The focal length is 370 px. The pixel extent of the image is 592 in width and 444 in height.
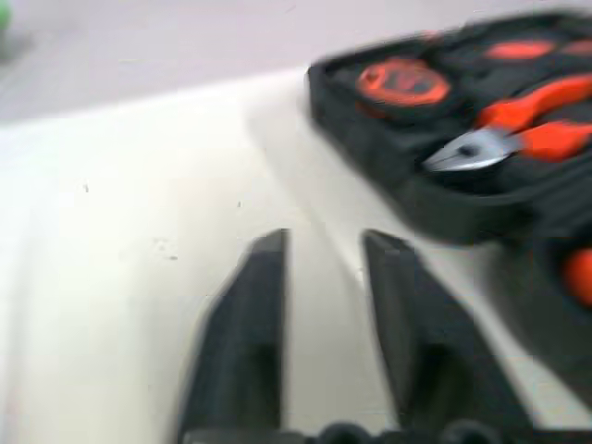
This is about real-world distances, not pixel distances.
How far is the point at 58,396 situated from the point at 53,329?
2.4 cm

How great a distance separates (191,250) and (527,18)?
0.948 ft

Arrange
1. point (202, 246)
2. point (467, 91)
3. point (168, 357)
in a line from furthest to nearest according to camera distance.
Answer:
point (467, 91) > point (202, 246) > point (168, 357)

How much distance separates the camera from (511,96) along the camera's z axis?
18.6 centimetres

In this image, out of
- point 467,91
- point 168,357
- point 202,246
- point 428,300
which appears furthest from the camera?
point 467,91

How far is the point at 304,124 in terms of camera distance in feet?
0.679

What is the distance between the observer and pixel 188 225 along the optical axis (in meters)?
0.155

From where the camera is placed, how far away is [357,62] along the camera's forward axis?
222 mm

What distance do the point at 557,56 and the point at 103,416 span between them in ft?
0.946

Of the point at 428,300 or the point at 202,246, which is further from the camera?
the point at 202,246

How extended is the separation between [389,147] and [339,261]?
5.9 cm

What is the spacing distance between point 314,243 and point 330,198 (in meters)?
0.028

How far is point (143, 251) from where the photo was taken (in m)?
0.145

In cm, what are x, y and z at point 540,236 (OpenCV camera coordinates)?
(8.2, 0.4, 12.2)

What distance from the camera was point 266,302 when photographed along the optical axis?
6.6cm

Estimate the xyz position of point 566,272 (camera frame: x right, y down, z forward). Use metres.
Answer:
(0.091, 0.016, 0.122)

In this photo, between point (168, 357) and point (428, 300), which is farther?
point (168, 357)

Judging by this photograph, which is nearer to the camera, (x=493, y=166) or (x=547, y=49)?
(x=493, y=166)

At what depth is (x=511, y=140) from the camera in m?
0.162

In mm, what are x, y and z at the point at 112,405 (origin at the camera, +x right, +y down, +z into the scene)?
(-53, 53, 105)

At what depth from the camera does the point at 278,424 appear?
71mm

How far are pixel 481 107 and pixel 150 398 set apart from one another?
19.0cm

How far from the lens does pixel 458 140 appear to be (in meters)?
0.165
